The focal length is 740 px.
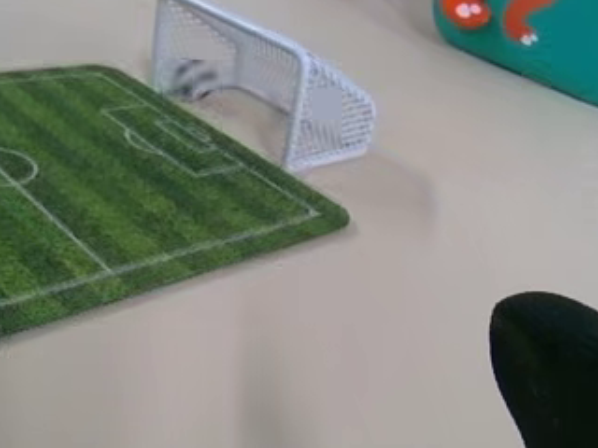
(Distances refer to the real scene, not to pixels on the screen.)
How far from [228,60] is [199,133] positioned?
0.256 ft

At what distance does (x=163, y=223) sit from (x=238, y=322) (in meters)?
0.062

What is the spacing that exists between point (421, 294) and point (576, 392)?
0.634ft

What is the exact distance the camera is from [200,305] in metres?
0.238

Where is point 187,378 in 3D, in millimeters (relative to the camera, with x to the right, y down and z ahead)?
(-32, 44, 204)

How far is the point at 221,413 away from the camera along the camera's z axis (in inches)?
7.67

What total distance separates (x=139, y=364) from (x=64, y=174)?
11.9 centimetres

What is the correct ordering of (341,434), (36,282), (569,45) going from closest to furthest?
(341,434) → (36,282) → (569,45)

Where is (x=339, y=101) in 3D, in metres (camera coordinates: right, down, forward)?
(0.018, -0.057, 0.358)

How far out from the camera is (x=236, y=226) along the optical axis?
0.943ft

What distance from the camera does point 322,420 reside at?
0.201m

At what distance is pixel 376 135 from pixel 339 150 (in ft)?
0.170

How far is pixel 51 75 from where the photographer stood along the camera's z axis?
39.1cm

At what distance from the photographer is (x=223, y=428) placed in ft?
0.623

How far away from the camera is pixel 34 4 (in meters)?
0.505

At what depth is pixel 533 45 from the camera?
1.953 feet

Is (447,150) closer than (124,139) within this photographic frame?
No

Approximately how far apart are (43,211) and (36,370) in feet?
0.286

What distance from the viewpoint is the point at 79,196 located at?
281mm

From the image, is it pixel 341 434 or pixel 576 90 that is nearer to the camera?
pixel 341 434

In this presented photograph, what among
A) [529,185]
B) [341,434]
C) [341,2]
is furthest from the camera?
[341,2]

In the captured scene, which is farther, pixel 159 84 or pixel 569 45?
pixel 569 45

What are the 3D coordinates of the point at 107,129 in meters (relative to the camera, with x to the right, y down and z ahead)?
(-0.090, -0.044, 0.343)
